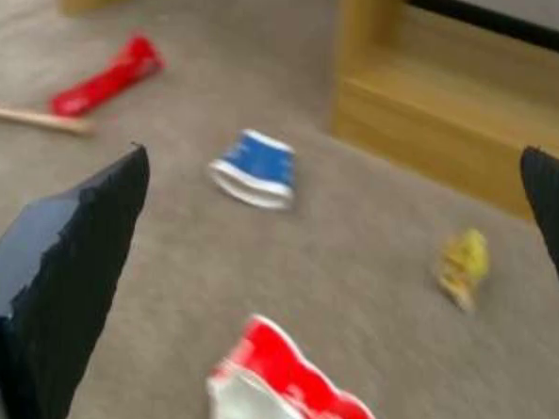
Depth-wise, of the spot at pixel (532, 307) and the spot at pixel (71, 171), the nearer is the spot at pixel (532, 307).
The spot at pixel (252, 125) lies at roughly 79.7 cm from the camera.
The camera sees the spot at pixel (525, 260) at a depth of 62.0 cm.
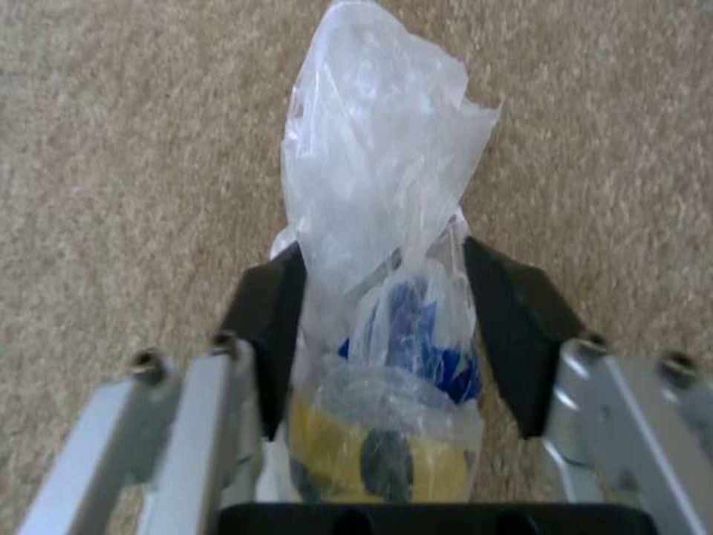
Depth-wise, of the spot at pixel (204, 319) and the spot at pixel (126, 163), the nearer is the spot at pixel (204, 319).
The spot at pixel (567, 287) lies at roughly 12.9 cm from the camera.
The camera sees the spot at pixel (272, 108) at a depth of 16.6 cm.
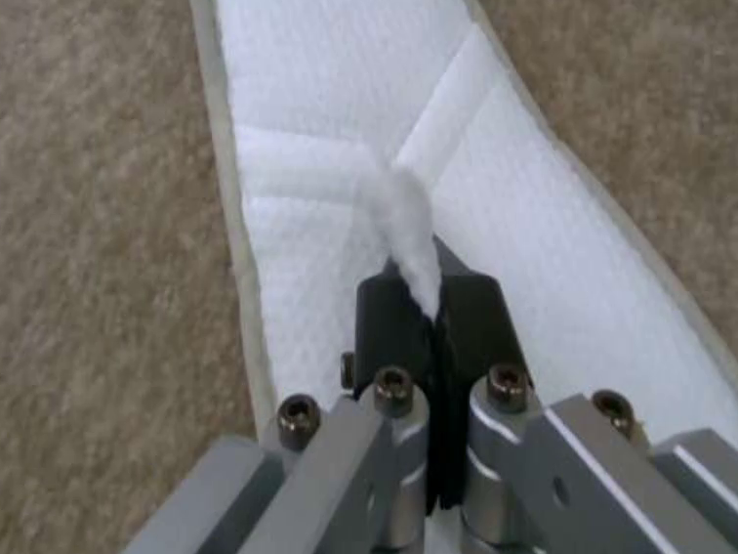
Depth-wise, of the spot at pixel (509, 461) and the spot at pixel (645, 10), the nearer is the spot at pixel (509, 461).
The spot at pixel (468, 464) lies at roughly 9.5 cm from the camera.
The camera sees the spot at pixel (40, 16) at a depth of 16.7 cm.
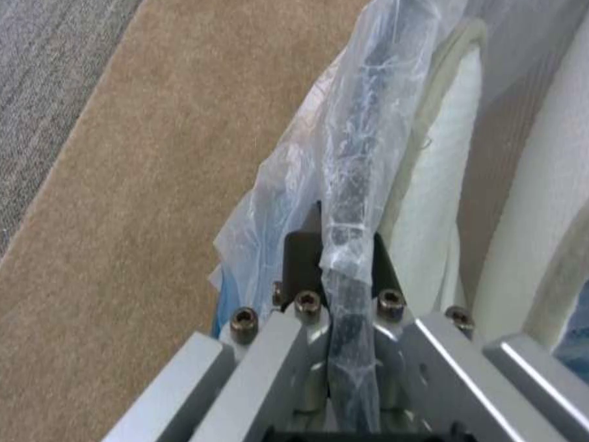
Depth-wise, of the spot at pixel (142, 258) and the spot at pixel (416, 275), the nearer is the spot at pixel (416, 275).
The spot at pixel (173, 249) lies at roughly 41.1 cm from the camera.
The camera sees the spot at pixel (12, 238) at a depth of 39.3 cm.
